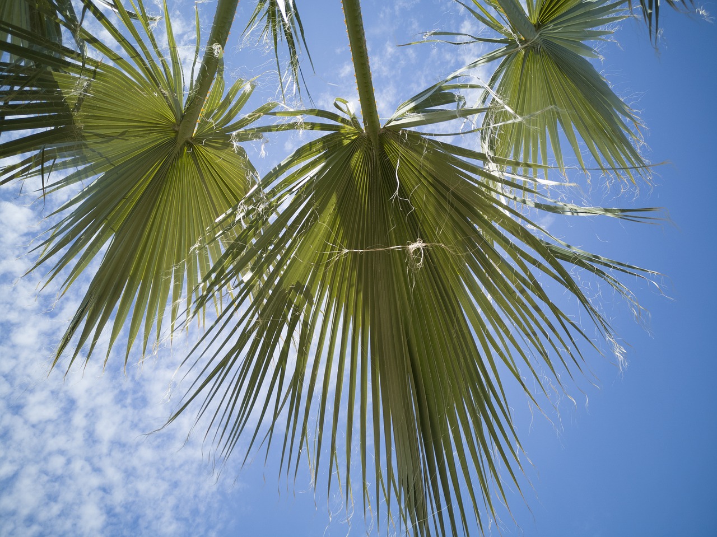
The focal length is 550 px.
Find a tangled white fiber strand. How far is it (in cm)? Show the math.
Pixel: (408, 247)
Endpoints: (327, 252), (451, 250)
Span in the image = sqrt((451 - 327)^2 + (252 - 250)^2) = 124 px
Actual span: about 32.0 cm
Depth = focal length * actual span / span in the image = 550 * 32.0 / 124 = 141.9 cm
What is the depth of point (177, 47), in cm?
154.5
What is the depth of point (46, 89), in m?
1.364
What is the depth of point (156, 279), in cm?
170.8
